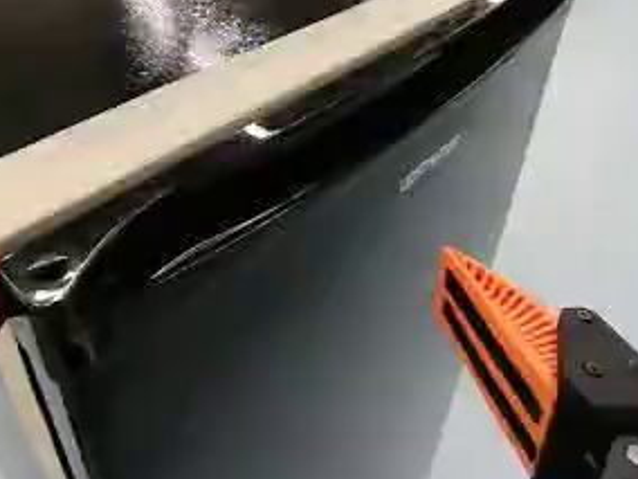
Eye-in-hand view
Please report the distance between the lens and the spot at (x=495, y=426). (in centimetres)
Estimated at 103.3 cm.
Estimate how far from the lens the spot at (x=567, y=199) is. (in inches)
It's roughly 62.1 in from the lens.
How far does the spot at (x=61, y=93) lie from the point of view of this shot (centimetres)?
About 23.8 cm.
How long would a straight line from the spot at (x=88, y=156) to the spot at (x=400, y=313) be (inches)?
Straight line: 10.4 in.
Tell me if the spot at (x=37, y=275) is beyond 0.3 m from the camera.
no
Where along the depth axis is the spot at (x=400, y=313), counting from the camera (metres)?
It's 0.405 m away.
